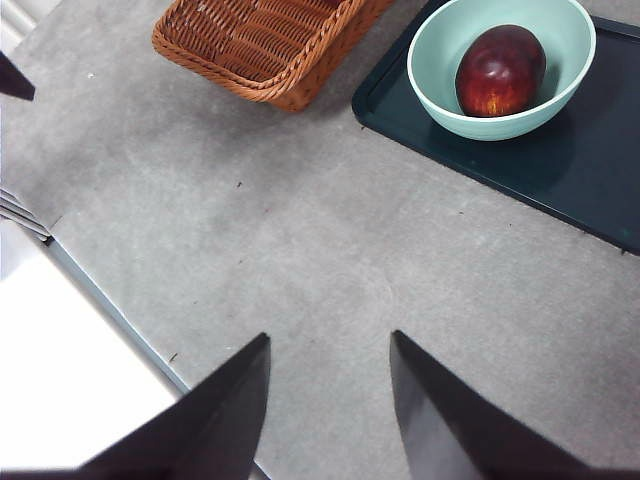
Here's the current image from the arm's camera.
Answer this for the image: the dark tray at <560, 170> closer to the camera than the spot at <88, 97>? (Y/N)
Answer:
Y.
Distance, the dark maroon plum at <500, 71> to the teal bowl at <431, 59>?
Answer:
62 mm.
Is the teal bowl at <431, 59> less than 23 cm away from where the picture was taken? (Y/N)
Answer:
N.
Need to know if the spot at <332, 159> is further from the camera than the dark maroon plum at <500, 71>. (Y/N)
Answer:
Y.
